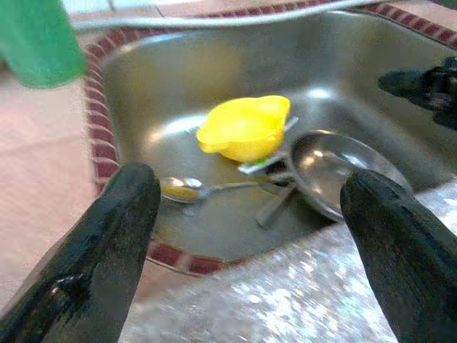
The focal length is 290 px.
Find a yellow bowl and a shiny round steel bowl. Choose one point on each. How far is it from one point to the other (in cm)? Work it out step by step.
Yellow bowl: pixel (243, 128), depth: about 38.2 cm
Shiny round steel bowl: pixel (323, 158), depth: about 37.9 cm
Offset across the image: about 11.2 cm
Depth offset = 38.2 - 37.9 = 0.3 cm
Total distance = sqrt(offset across the image^2 + depth offset^2) = sqrt(11.2^2 + 0.3^2) = 11.2 cm
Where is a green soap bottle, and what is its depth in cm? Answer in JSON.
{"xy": [40, 49], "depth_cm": 23.1}
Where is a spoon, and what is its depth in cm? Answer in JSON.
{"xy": [186, 189], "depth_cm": 34.9}
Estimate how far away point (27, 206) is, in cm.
16.5
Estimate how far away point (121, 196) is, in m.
0.077
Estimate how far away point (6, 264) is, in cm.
14.1
